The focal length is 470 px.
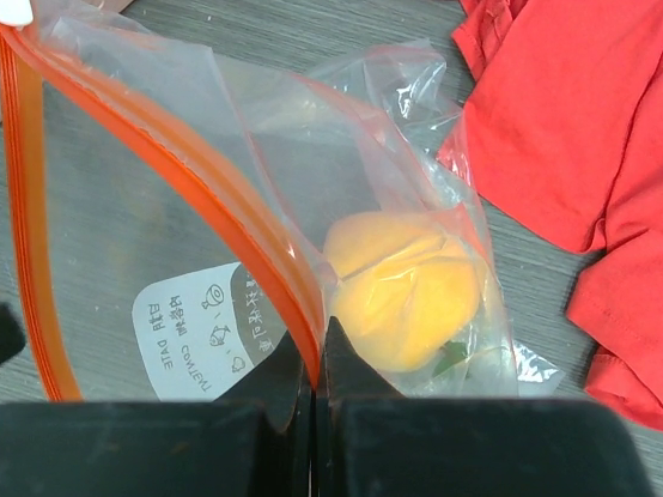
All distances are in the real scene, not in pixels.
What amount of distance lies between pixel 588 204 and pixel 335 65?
180 millimetres

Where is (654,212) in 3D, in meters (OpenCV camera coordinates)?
(0.190, -0.021, 0.279)

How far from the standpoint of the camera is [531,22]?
0.271 meters

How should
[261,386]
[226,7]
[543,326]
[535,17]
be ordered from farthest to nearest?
[226,7]
[543,326]
[535,17]
[261,386]

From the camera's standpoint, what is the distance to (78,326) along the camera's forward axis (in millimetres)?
287

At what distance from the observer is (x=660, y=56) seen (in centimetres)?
29.2

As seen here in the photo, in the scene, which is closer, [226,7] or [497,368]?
[497,368]

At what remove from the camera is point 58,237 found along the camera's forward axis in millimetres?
293

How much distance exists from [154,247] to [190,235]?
0.024 metres

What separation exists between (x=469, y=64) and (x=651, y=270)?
16.4 cm

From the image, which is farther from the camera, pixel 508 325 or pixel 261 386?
pixel 508 325

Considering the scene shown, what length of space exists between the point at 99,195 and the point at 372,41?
20.1 cm

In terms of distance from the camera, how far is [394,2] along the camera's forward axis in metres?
0.313

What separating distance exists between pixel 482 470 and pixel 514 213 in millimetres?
287

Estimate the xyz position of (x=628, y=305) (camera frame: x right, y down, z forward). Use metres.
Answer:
(0.176, 0.034, 0.278)

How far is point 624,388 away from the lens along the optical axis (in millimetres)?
273

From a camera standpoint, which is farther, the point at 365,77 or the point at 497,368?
the point at 365,77

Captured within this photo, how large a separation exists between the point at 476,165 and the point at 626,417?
0.178 m

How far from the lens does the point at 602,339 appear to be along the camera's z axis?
0.278 metres

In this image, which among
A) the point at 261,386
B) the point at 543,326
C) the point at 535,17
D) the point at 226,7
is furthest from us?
the point at 226,7

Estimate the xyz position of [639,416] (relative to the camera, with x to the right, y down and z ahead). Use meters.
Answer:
(0.187, 0.101, 0.281)

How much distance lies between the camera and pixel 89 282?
0.953 ft

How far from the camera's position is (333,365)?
9.9 cm
